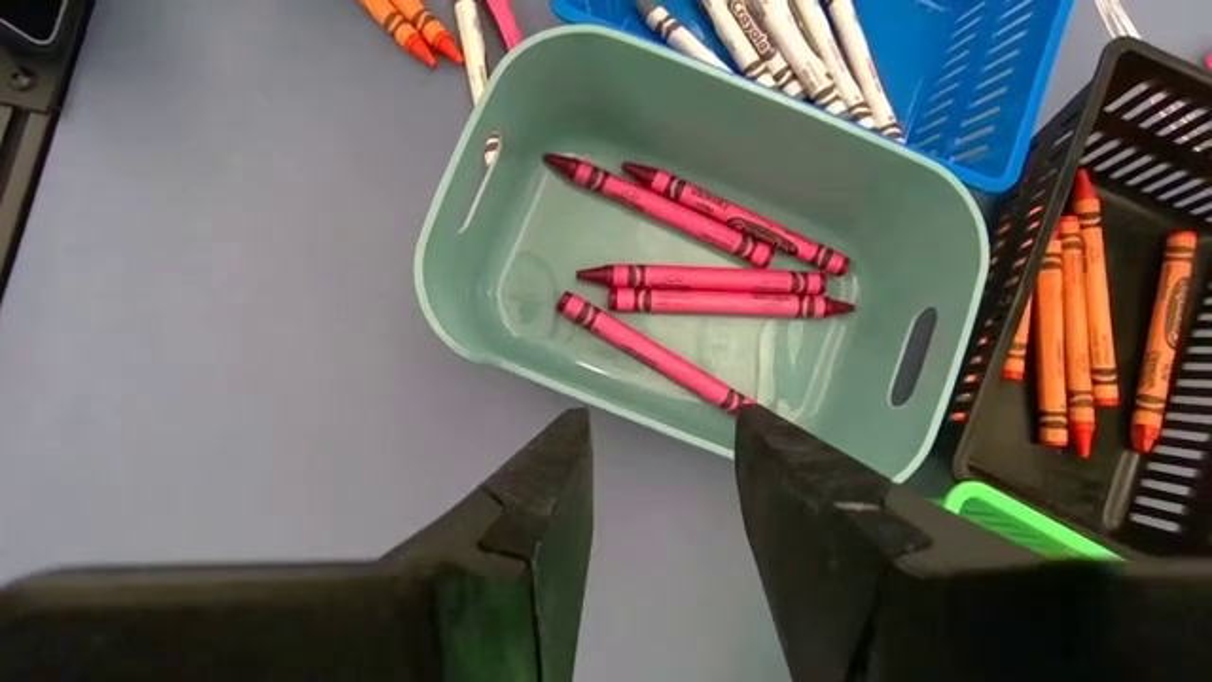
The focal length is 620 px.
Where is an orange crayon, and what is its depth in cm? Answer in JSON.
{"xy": [1180, 243], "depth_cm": 23.7}
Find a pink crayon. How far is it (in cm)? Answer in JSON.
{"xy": [620, 190], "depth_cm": 22.5}
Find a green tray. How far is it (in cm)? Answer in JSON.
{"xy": [595, 95], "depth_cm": 20.4}
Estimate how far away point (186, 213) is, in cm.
22.7
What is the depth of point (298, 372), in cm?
22.4
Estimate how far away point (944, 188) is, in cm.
18.2
